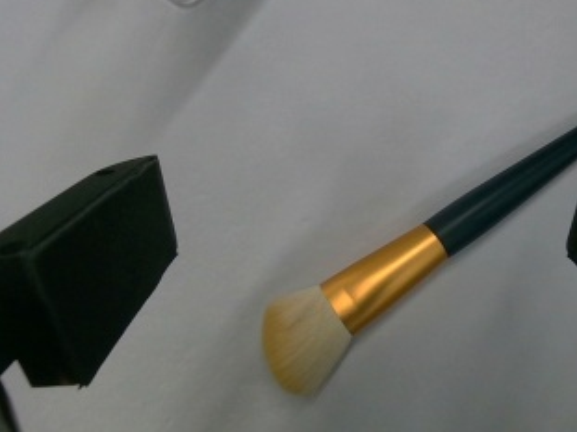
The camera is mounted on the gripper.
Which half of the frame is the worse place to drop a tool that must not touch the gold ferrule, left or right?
right
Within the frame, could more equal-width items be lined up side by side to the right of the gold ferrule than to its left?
no
